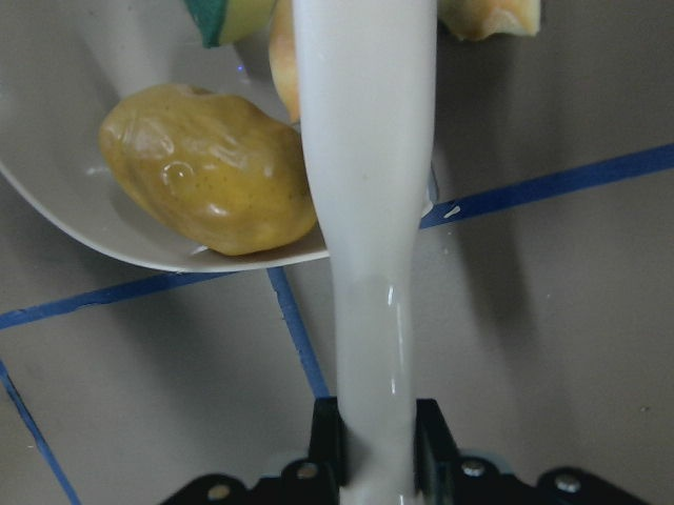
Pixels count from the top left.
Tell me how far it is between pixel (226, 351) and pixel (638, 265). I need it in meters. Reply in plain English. The straight-line distance between pixel (226, 351) and pixel (638, 265) is 0.219 m.
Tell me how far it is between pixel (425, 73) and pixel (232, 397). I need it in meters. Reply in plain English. The straight-line distance between pixel (425, 73) and pixel (232, 397) is 0.233 m.
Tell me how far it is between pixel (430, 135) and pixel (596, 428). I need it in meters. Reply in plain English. The straight-line distance between pixel (430, 135) and pixel (596, 428) is 0.190 m.
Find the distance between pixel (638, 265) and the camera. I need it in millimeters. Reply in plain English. Relative to the camera, pixel (638, 265) sits at a depth of 214 mm.
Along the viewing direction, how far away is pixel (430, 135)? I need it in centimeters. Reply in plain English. Pixel (430, 135) has a depth from the camera of 14.7 cm.
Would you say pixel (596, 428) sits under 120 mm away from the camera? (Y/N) N
